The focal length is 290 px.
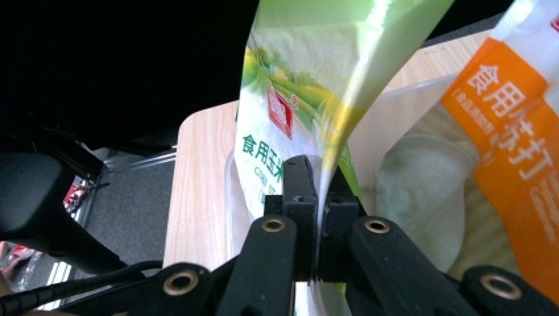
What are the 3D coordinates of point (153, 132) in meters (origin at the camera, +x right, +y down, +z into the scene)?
(-0.457, -0.093, 1.041)

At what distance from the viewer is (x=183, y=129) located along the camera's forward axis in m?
0.339

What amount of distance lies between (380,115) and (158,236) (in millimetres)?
1006

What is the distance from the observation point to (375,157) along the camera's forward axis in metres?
0.215

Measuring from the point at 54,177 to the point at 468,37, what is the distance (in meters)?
0.451

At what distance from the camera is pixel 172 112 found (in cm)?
97.2

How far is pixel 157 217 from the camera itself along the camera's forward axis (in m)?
1.053

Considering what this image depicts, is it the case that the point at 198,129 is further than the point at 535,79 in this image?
Yes

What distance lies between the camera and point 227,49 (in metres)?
0.804

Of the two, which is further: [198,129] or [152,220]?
[152,220]

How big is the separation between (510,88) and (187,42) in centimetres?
78.7

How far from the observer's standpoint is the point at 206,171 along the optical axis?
0.297 metres

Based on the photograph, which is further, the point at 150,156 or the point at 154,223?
the point at 150,156

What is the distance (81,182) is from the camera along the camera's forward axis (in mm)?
1177

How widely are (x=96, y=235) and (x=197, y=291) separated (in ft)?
4.100

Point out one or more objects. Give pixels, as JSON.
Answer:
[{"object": "orange-labelled packet", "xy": [506, 144]}]

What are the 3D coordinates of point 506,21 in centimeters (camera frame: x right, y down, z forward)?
(10.9, -6.5, 13.6)

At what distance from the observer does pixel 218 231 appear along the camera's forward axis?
0.256 m
